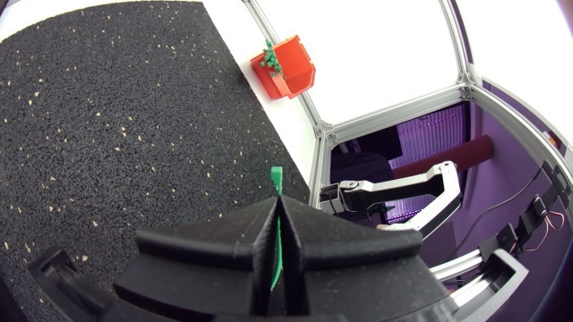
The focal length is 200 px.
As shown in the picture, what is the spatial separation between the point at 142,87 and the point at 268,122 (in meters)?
0.31

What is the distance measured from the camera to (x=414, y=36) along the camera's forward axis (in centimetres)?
57.4

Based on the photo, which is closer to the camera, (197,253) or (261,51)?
(197,253)

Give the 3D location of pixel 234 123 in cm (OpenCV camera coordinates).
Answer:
(-7.9, -4.0, 35.7)

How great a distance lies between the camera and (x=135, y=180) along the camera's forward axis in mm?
171

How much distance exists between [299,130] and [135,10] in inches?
23.48

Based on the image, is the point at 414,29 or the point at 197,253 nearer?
the point at 197,253

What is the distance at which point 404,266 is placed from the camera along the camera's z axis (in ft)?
0.11

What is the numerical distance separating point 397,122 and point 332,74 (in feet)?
1.12

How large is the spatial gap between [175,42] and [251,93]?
8.34 inches

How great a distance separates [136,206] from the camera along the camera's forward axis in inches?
6.42

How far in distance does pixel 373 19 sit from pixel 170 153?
2.565 feet

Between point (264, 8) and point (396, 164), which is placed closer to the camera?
point (264, 8)

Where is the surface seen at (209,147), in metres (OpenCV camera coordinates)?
(-0.100, 0.001, 0.287)

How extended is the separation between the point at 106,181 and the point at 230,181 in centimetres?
19.0

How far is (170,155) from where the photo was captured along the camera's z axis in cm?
22.2

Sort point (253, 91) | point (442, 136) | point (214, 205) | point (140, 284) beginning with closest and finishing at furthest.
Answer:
1. point (140, 284)
2. point (214, 205)
3. point (253, 91)
4. point (442, 136)

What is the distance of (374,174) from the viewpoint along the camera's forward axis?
3.650 feet

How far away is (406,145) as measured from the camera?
255.1 cm

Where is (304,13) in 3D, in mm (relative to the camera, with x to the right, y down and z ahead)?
(101, -504, 651)

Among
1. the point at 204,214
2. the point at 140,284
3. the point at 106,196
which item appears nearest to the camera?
the point at 140,284

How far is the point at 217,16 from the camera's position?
1.404 ft

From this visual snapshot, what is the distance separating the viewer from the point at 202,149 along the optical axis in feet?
0.90
